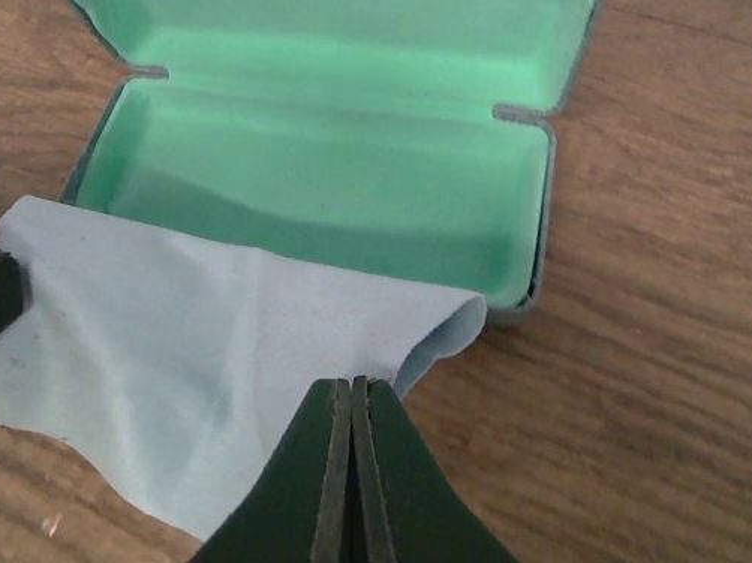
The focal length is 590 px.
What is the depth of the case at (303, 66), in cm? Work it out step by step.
True size ≈ 15.8 cm
Opposite edges: (86, 19), (545, 118)
Size in the image = √((545 − 86)² + (118 − 19)²) = 470 px
Depth = focal length × true size ÷ size in the image = 590 × 15.8 ÷ 470 = 19.8 cm
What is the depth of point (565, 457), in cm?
15.8
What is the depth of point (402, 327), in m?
0.106
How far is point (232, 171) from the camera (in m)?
0.215
